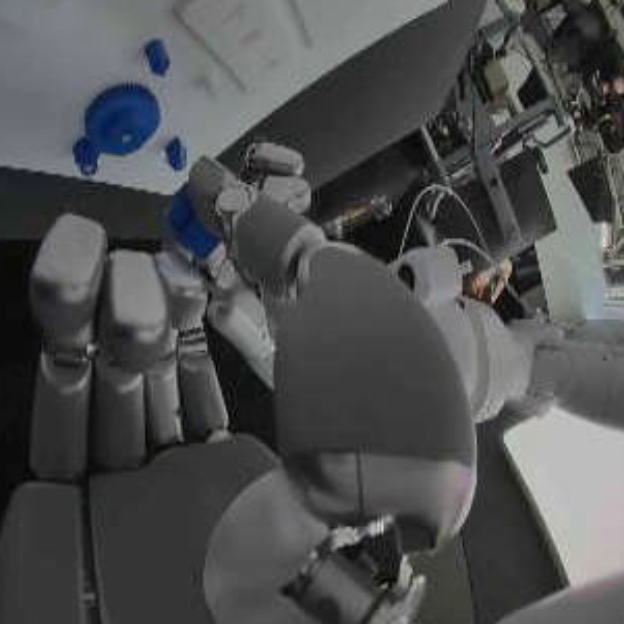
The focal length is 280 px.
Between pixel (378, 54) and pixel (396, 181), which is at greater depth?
pixel (396, 181)

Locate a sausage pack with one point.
Not in this picture

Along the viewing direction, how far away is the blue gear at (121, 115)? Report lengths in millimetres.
143

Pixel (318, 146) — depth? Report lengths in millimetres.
449

